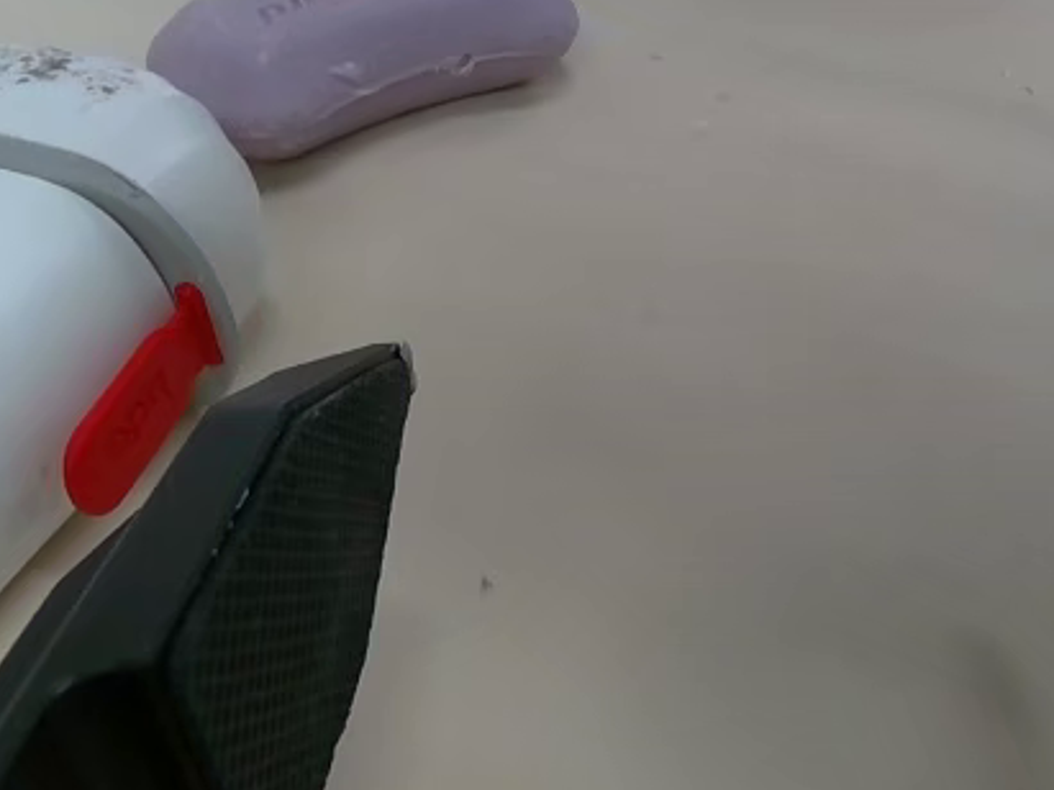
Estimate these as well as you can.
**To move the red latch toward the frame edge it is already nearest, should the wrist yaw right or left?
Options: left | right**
right

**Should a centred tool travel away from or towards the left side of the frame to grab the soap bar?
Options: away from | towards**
towards

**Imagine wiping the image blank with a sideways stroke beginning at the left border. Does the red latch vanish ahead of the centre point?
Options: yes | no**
yes

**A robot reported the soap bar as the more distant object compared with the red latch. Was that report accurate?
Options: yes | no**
yes

